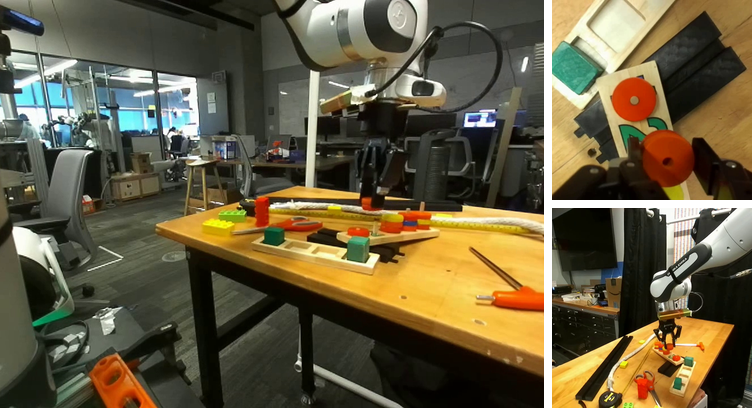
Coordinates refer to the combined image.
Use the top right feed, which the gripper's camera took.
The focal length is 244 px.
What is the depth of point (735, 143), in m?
0.246
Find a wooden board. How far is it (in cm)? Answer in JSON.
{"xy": [662, 110], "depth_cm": 21.3}
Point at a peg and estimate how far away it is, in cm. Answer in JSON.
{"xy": [635, 100], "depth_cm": 20.3}
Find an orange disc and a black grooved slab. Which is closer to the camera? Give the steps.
Orange disc: at (668, 148), depth ≈ 15.5 cm
Black grooved slab: at (705, 79), depth ≈ 22.1 cm
Compare the depths: 15.5 < 22.1
Closer: orange disc
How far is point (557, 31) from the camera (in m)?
0.235
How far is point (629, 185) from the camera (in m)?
0.104
